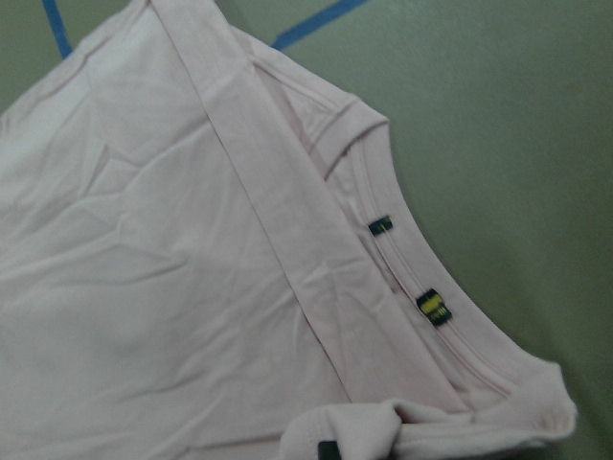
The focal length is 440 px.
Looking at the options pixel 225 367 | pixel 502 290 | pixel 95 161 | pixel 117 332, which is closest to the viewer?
pixel 502 290

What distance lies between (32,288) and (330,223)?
0.204m

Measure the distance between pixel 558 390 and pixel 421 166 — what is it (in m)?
0.127

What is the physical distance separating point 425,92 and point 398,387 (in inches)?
6.32

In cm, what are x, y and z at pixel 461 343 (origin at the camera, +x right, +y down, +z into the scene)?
(7.8, 5.8, 22.5)

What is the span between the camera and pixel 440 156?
0.794 ft

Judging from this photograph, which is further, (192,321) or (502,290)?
(192,321)

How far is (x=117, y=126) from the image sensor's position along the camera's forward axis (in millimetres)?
294

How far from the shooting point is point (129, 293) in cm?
27.4

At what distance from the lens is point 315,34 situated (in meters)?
0.267

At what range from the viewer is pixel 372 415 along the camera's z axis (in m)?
0.192

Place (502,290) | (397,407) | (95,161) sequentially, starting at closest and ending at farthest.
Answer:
1. (397,407)
2. (502,290)
3. (95,161)

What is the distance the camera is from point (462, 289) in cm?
23.0

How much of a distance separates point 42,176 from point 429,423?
0.286 m

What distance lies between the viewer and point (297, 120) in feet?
0.864

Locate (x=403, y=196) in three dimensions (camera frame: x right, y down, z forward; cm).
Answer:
(5.3, -1.7, 24.4)

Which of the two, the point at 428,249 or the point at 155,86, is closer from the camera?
the point at 428,249

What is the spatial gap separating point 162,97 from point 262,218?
0.359 ft

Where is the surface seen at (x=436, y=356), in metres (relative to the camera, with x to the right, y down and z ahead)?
(0.066, 0.066, 0.228)

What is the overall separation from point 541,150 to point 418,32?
0.313ft

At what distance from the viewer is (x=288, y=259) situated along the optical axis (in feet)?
0.825

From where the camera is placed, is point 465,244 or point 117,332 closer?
point 465,244

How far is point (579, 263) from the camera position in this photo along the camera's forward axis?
0.720 ft
